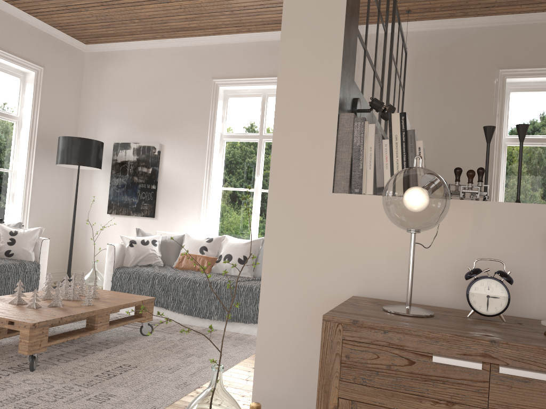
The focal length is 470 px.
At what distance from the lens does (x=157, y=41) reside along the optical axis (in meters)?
5.82

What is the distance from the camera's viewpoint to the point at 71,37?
593cm

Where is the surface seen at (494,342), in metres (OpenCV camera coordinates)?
(0.47, 0.30, 1.01)

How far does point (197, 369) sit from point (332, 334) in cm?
208

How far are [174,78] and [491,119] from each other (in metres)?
3.60

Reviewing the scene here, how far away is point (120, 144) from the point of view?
5.93 m

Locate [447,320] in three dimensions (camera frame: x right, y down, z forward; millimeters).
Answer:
(445, 296, 1208)

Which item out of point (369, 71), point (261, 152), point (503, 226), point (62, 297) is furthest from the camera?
point (261, 152)

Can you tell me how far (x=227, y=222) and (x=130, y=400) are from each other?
10.9 feet

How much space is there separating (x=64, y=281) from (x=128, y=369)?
1.01m

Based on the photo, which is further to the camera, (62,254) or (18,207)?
(62,254)

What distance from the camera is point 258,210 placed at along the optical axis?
5.48m

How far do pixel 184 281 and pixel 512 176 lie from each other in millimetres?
3289

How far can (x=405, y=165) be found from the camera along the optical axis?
1517mm

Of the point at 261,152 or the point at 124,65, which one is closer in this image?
the point at 261,152

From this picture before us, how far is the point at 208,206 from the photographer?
553 centimetres

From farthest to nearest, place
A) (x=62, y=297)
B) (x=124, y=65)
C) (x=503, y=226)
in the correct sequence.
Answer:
(x=124, y=65), (x=62, y=297), (x=503, y=226)

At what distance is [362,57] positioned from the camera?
2.48m

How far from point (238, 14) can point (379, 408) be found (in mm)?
4568

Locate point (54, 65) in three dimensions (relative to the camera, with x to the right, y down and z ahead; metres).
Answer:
(-2.69, -1.71, 5.80)

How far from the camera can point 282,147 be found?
5.43 feet

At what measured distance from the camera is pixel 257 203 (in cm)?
548

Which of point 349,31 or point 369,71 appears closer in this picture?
point 349,31
